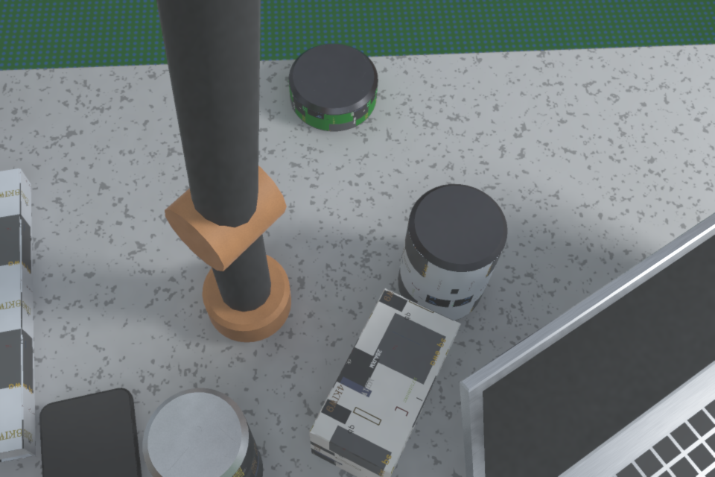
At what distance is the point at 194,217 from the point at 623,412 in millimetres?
343

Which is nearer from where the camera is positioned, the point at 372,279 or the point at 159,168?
the point at 372,279

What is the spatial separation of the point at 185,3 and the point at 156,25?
1785mm

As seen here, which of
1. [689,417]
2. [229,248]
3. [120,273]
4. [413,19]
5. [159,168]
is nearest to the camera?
[229,248]

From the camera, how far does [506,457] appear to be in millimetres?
482

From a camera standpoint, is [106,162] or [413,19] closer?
[106,162]

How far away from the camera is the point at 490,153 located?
721 mm

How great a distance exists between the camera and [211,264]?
1.650 feet

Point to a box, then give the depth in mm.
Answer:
(383, 387), 538 mm

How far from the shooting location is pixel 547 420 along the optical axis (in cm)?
48.3

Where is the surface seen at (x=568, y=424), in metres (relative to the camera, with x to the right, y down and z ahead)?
(0.142, 0.125, 0.510)

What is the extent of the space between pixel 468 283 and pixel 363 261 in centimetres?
12.6

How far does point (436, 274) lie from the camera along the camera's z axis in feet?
1.835

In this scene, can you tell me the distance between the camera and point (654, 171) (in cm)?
71.7

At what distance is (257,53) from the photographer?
1.085 feet

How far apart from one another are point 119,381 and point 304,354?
15.0cm

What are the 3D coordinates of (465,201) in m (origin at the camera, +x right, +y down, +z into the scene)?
(0.081, -0.028, 0.568)

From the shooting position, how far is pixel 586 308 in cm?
42.0
